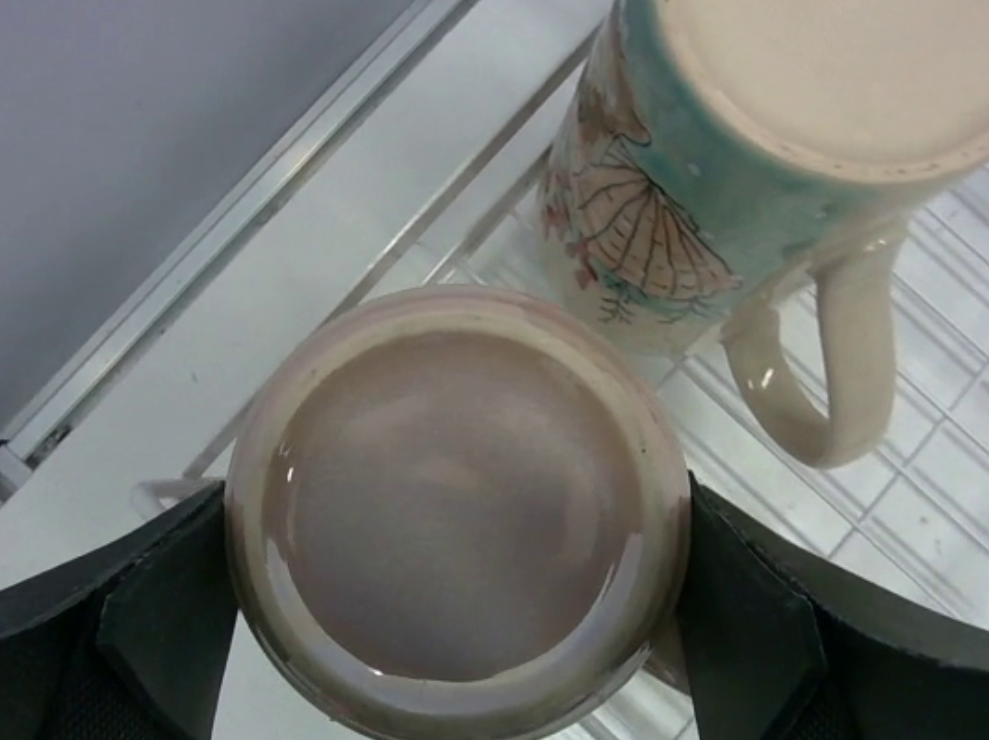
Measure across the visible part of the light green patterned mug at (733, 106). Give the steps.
True size ≈ 7.1 cm
Endpoints: (598, 37), (922, 203)
Size in pixels = √((922 - 598)² + (203 - 37)²) = 364 px
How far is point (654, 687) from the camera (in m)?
0.289
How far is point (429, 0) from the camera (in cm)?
32.3
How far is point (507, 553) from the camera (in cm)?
12.8
